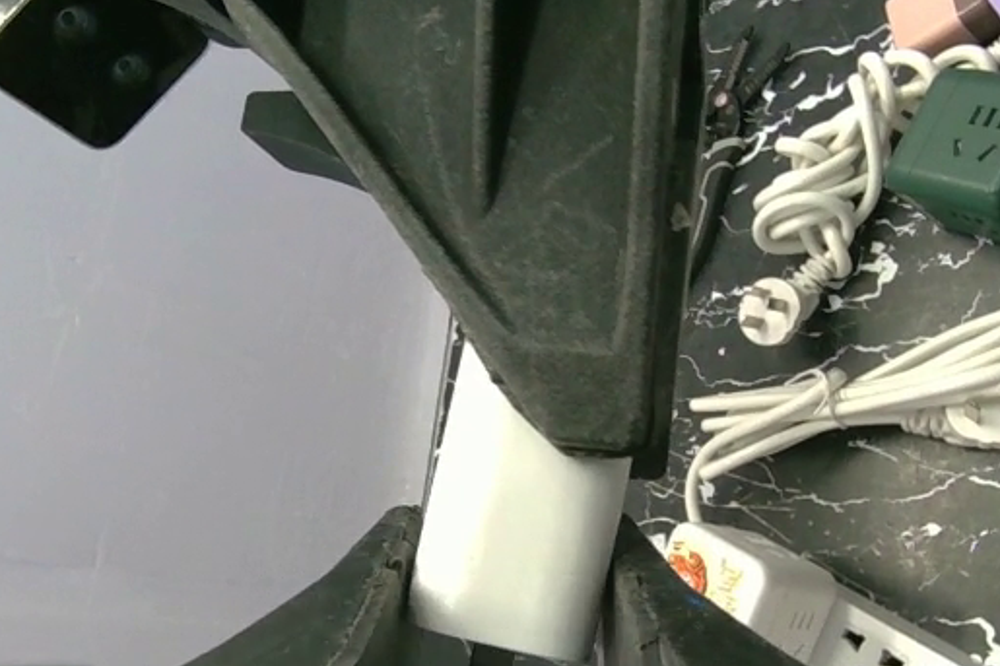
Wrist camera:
To reach the horizontal middle of the picture, the white plug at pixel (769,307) must slide left.
Relative to the white plug at pixel (769,307), the white power strip at pixel (837,633) is, in the camera's directions, 16 millimetres to the right, 153 millimetres down and 50 millimetres back.
